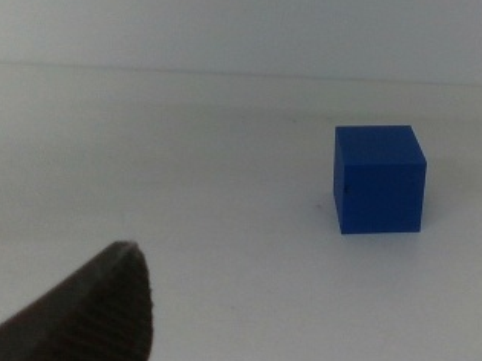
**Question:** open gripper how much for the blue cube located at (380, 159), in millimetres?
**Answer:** 55 mm

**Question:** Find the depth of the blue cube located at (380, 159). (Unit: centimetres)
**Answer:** 41.4 cm

